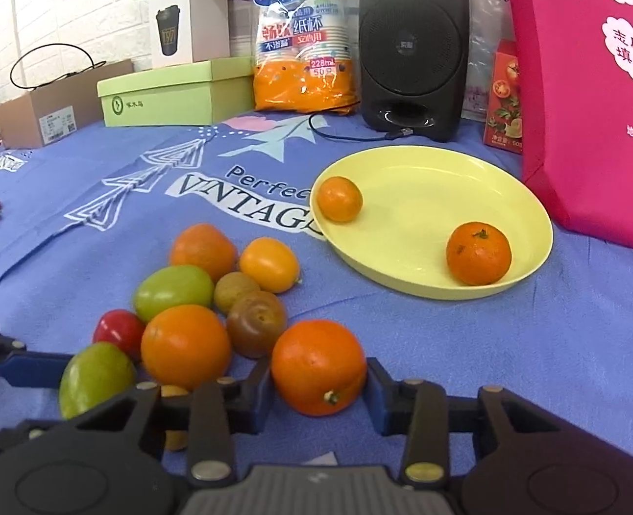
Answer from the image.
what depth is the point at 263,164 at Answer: Roughly 35 cm
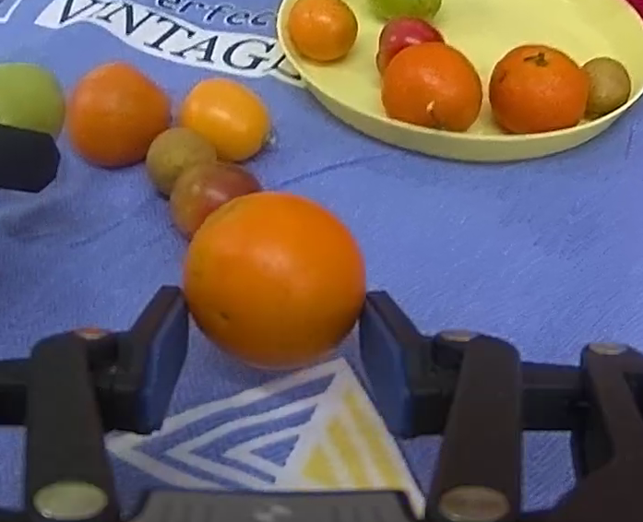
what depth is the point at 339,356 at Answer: Roughly 19 cm
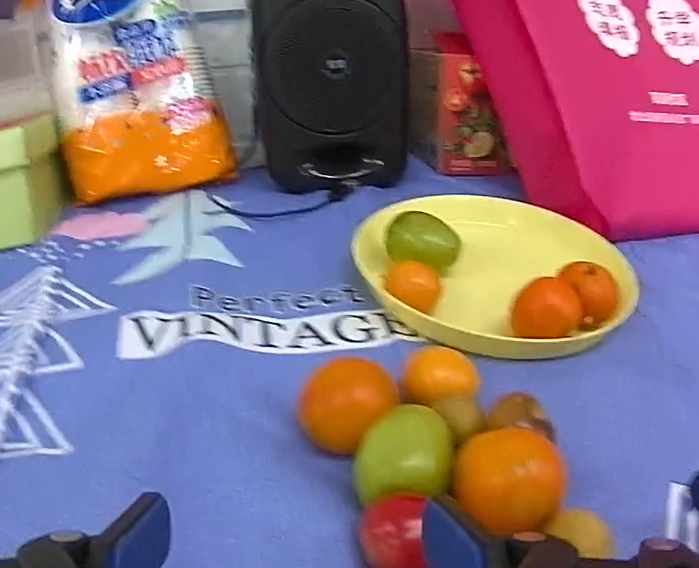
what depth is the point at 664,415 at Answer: Roughly 28 cm
